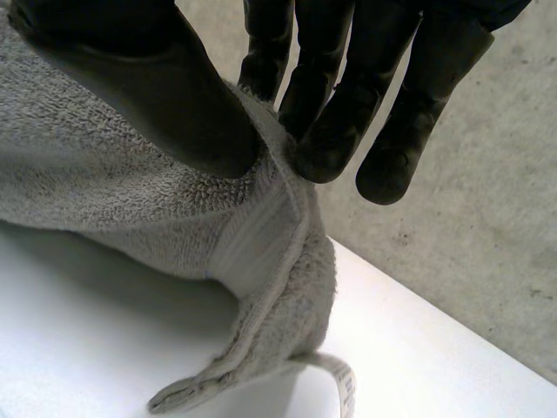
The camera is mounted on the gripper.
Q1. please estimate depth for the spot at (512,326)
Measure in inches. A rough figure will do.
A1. Roughly 21 inches

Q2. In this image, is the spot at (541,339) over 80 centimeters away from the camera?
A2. No

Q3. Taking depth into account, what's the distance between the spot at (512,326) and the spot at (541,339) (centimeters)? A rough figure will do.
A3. Roughly 4 centimeters

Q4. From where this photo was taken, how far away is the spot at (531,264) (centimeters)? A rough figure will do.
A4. Roughly 51 centimeters

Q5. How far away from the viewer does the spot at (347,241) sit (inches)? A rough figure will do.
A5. Roughly 26 inches

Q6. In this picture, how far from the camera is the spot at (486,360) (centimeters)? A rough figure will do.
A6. Roughly 50 centimeters

